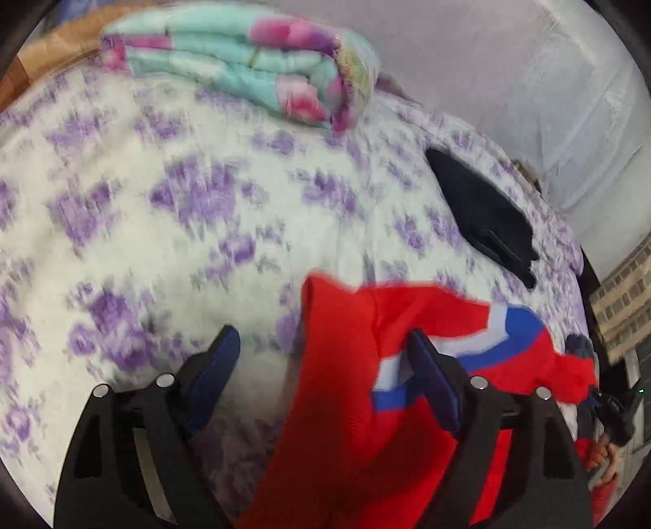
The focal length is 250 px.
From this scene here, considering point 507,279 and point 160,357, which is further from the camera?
point 507,279

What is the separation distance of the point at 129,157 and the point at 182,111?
7.7 centimetres

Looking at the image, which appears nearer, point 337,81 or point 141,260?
point 141,260

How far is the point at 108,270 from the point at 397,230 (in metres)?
0.213

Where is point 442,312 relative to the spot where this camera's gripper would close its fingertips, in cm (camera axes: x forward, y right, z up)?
(2.2, 8.0, 0.5)

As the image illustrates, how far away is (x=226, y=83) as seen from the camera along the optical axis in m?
0.201

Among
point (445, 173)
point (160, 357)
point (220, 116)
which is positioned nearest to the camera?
point (160, 357)

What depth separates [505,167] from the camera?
0.492m

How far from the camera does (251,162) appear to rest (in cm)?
16.1

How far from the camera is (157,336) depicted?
0.273ft

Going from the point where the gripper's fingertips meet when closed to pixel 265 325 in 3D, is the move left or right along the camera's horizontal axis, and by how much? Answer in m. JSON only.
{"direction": "left", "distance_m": 0.025}

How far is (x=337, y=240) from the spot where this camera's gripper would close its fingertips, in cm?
5.5

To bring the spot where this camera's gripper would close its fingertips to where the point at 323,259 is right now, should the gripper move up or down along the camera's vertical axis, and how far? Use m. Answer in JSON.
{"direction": "up", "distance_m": 0.039}

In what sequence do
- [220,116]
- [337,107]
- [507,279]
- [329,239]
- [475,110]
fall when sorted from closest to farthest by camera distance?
[329,239]
[220,116]
[337,107]
[507,279]
[475,110]

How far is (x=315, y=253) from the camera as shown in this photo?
137mm

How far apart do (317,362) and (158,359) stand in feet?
0.215

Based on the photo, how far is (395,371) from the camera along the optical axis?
0.356 ft

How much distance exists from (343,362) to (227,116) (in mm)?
215

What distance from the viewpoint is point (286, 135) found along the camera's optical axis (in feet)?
0.662

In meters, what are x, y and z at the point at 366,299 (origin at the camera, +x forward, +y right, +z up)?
(0.129, 0.023, -0.017)

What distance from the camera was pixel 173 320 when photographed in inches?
3.53

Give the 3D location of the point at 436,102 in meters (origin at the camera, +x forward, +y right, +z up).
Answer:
(0.496, 0.295, 0.428)

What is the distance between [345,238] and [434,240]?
13.2 centimetres

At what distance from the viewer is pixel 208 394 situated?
7.1cm

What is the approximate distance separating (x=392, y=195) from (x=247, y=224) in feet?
0.552

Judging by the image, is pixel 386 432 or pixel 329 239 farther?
pixel 329 239

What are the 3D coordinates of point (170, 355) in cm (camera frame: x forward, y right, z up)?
(8.2, -6.1, -3.5)
